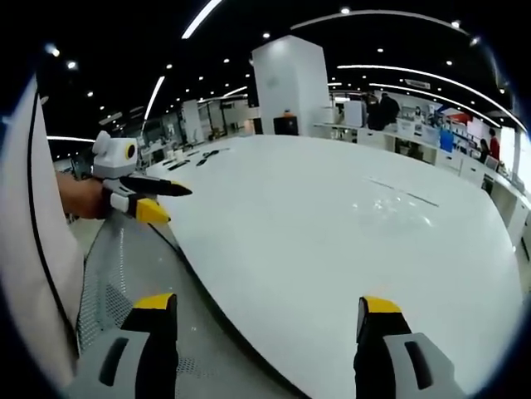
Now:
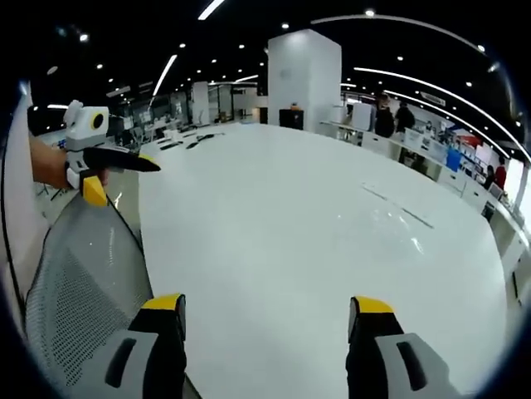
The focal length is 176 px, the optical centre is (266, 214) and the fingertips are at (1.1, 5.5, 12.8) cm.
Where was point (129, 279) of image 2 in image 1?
[176, 289]
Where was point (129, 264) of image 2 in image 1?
[175, 277]
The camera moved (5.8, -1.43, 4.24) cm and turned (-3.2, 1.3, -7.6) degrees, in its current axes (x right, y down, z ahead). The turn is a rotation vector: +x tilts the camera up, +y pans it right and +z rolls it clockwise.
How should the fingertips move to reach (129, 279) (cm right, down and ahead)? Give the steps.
Same point in image 1: (176, 289)
Lens distortion: too large to triangulate
Estimated depth ~ 20.2 cm
Right of the camera ~ -21.8 cm
Down from the camera ~ 10.3 cm
From the fingertips = (right, down, depth) - fingertips = (-21.8, 10.3, 20.2) - (1.1, 5.5, 12.8) = (-22.9, 4.8, 7.4) cm
Would the fingertips close on that exact spot? no
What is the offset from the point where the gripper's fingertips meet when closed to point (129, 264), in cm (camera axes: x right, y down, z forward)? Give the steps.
Same point in image 1: (175, 277)
Lens distortion: too large to triangulate
Estimated depth ~ 22.6 cm
Right of the camera ~ -23.6 cm
Down from the camera ~ 8.6 cm
From the fingertips = (right, down, depth) - fingertips = (-23.6, 8.6, 22.6) - (1.1, 5.5, 12.8) = (-24.7, 3.1, 9.8) cm
Would the fingertips close on that exact spot? no
